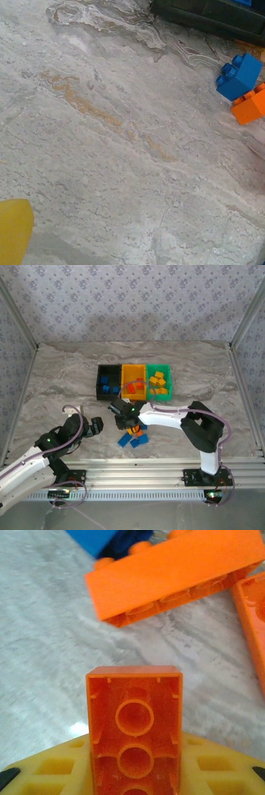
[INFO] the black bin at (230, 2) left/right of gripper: Right.
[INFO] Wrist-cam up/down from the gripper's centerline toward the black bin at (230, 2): Up.
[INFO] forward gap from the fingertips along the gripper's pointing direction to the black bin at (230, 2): 17 cm.
